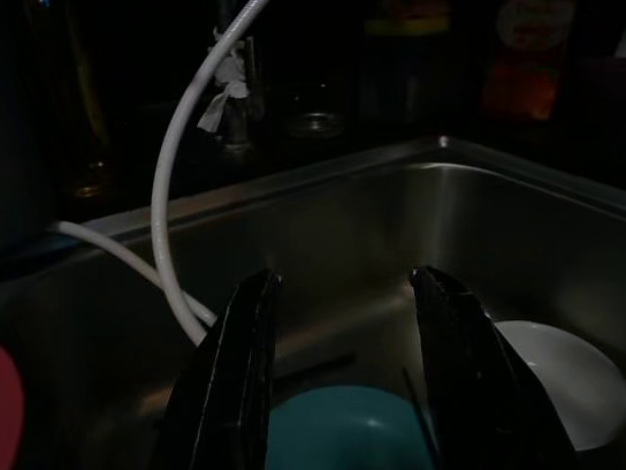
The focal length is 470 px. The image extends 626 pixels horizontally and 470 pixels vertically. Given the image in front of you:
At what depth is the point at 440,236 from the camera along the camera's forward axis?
58.6cm

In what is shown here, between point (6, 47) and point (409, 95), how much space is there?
0.421m

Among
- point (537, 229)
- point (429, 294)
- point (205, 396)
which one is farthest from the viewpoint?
point (537, 229)

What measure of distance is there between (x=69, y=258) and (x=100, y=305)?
0.160 feet

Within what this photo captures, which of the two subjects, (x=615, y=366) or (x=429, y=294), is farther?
(x=615, y=366)

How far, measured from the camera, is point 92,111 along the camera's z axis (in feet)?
1.299

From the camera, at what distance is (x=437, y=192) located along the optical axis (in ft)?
1.876

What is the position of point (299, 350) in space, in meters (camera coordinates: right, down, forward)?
(-0.016, 0.132, 0.534)

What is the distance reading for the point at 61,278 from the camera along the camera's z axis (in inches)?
14.88

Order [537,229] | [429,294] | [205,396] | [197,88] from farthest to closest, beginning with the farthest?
[537,229] > [197,88] > [429,294] > [205,396]

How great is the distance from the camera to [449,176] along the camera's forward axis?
1.856 feet

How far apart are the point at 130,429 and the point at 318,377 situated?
0.632 feet

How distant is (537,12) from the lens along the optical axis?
52.3 cm

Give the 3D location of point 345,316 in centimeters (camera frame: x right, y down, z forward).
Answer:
(3.9, 9.8, 56.5)

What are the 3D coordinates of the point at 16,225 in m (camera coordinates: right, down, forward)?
(-0.221, -0.007, 0.344)

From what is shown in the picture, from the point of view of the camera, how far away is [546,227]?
19.57 inches

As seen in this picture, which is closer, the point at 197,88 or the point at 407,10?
the point at 197,88

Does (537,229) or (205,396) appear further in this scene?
(537,229)

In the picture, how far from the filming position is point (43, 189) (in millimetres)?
365

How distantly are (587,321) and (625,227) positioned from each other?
109 mm

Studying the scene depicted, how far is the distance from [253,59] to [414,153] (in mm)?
236

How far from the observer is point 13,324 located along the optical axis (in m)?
0.336

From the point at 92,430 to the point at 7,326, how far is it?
138 millimetres
